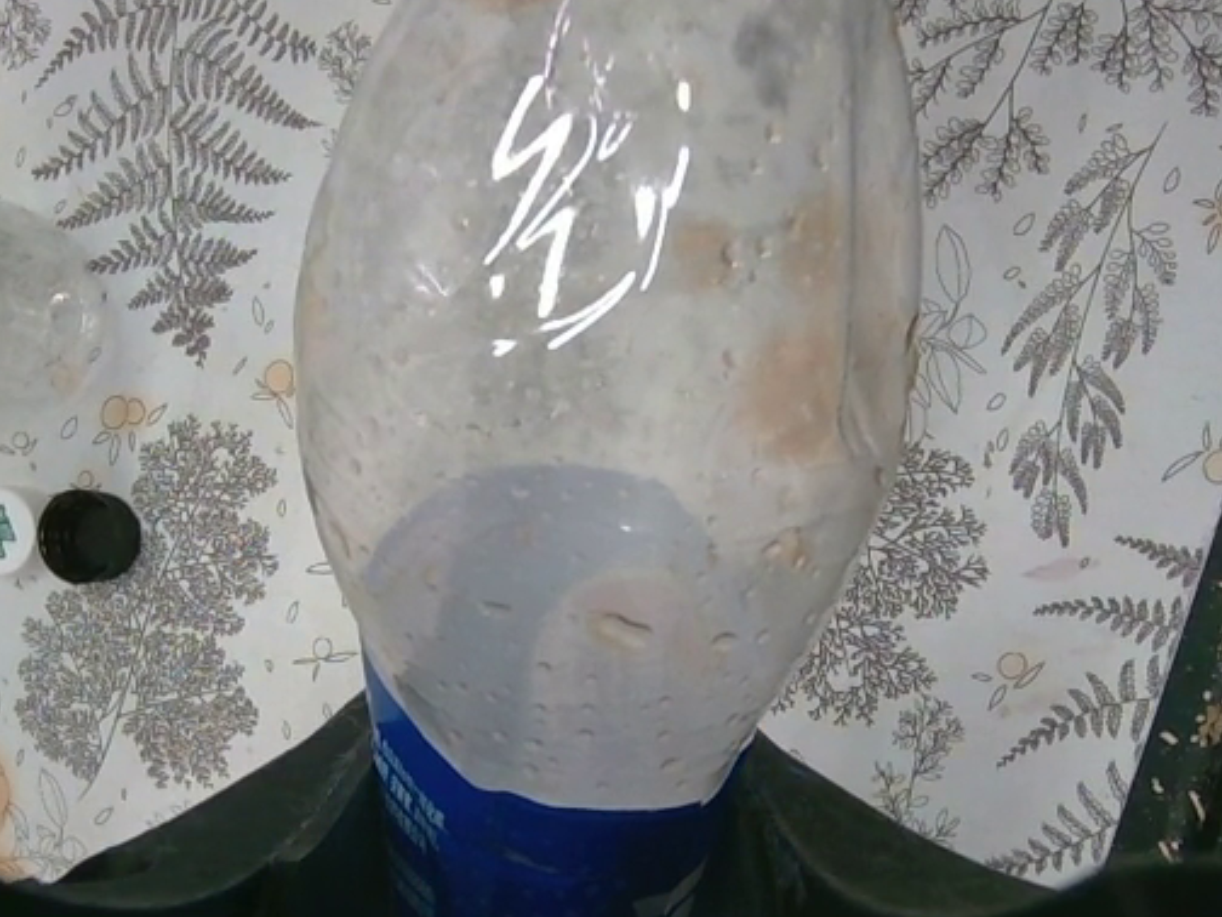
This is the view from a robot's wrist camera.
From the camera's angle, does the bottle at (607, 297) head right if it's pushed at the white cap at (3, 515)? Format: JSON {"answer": "no"}
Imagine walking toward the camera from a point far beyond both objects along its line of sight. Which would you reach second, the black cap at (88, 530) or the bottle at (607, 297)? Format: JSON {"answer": "the bottle"}
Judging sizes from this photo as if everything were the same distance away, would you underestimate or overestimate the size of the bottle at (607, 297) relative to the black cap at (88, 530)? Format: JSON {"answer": "overestimate"}
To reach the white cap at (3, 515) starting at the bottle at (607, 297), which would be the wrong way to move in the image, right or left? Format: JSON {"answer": "right"}
